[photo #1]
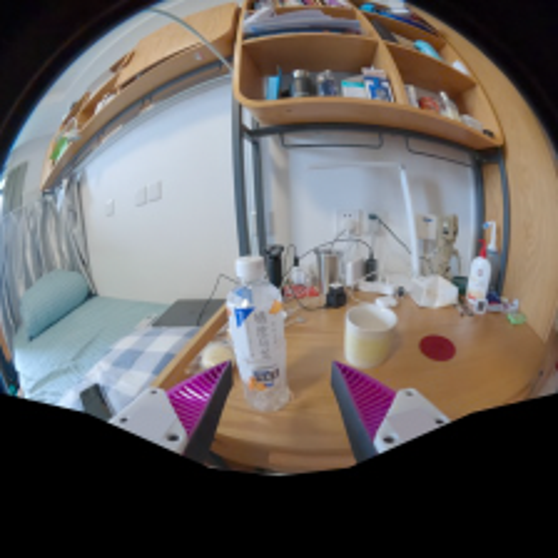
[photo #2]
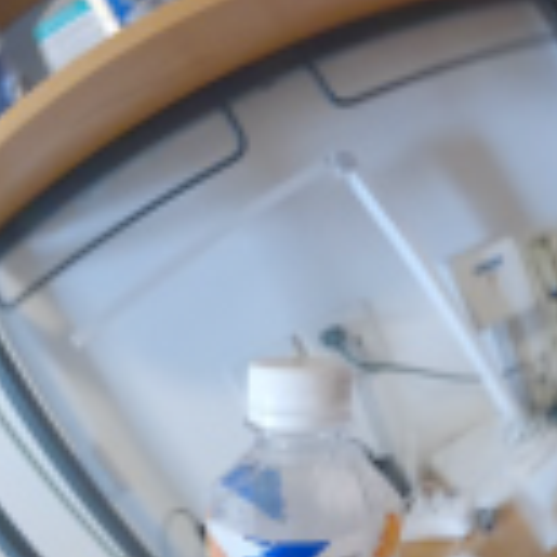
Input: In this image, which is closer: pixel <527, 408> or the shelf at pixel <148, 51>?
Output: The shelf at pixel <148, 51>.
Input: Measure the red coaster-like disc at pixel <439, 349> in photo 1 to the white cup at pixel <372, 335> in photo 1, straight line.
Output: Around 0.193 m.
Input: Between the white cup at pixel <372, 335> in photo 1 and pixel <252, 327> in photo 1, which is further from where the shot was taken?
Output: The white cup at pixel <372, 335> in photo 1.
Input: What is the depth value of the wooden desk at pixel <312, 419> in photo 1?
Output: Around 0.257 m.
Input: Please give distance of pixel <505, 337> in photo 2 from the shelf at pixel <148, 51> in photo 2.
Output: Around 0.481 m.
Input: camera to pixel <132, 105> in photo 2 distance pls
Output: Around 0.354 m.
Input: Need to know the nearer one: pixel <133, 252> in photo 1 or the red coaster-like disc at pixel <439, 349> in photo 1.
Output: The red coaster-like disc at pixel <439, 349> in photo 1.
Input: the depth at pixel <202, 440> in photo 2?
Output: Around 0.558 m.
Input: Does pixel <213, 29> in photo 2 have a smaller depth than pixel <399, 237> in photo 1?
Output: Yep.
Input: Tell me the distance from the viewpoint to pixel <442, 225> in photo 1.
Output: Around 0.489 m.
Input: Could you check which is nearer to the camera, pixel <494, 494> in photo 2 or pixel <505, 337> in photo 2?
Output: Pixel <494, 494> in photo 2.
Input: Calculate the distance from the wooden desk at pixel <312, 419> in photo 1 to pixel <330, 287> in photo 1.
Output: Around 0.381 m.
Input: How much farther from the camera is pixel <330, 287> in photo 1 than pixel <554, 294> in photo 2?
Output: 0.196 m.
